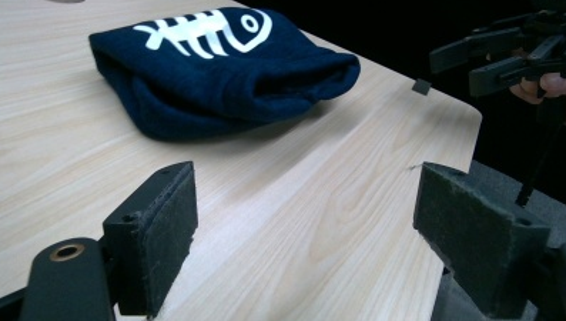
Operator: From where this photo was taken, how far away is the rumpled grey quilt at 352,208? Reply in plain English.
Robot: I can't tell, because I don't see any rumpled grey quilt.
Operator: How far from the camera would you say the surface at 228,23 is? Reply in plain English.
Robot: 30.3 centimeters or so.
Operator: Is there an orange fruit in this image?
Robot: no
Operator: Estimate depth: the cloth at 223,69. Reply in plain English.
Robot: That's 23.1 centimeters.
